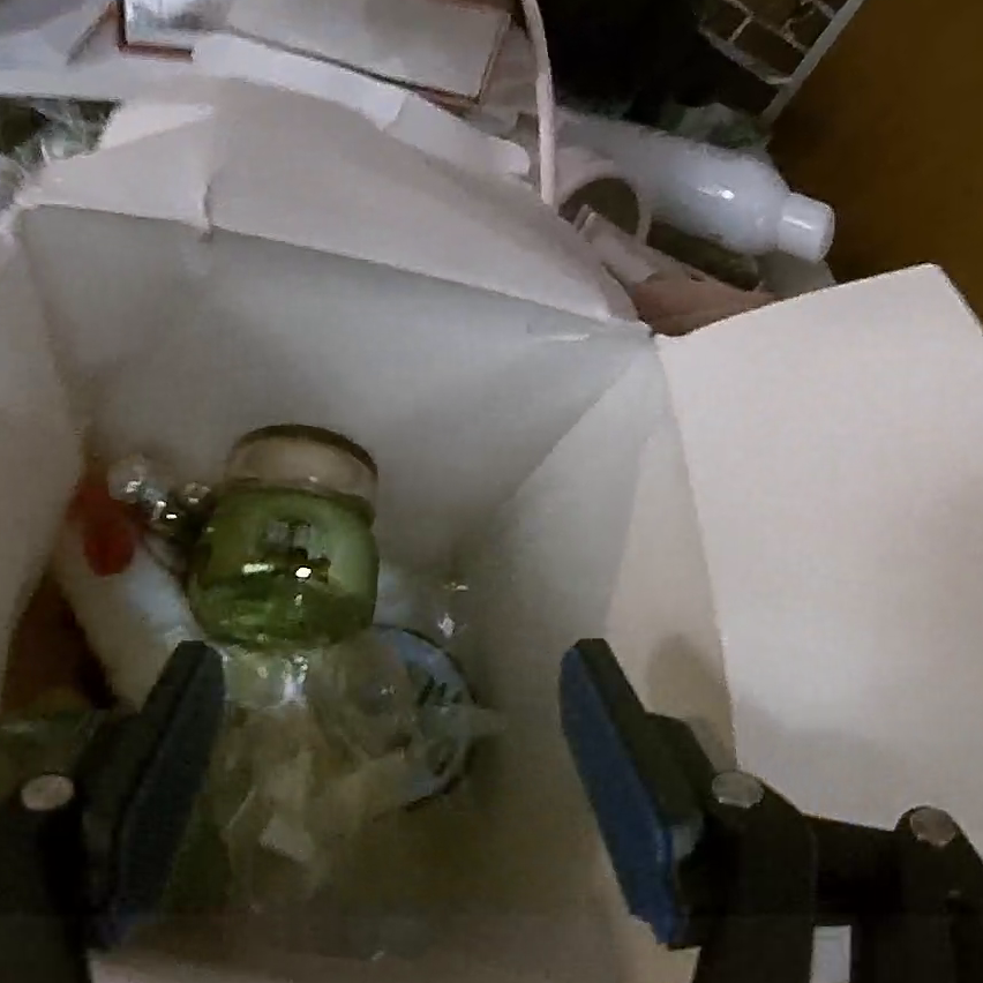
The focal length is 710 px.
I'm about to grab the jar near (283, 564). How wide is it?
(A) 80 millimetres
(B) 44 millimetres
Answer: B
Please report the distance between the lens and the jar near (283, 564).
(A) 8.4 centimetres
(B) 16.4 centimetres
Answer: B
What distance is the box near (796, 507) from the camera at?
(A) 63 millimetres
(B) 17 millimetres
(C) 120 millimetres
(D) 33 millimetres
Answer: C
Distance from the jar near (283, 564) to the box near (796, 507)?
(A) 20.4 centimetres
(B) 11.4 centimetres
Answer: B
